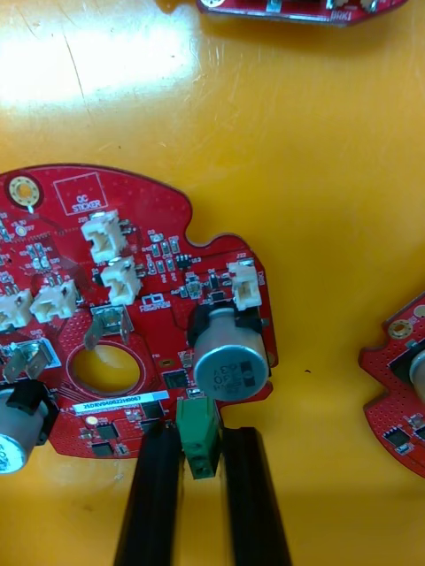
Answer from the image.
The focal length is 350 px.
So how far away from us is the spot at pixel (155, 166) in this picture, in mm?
approximately 83 millimetres

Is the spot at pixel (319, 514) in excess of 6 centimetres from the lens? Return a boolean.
true

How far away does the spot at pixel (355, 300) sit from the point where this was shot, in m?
approximately 0.093 metres

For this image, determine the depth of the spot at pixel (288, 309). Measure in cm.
approximately 9.4 centimetres

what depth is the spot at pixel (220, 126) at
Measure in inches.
approximately 3.1 inches

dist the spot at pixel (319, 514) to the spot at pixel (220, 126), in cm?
approximately 12.9 centimetres

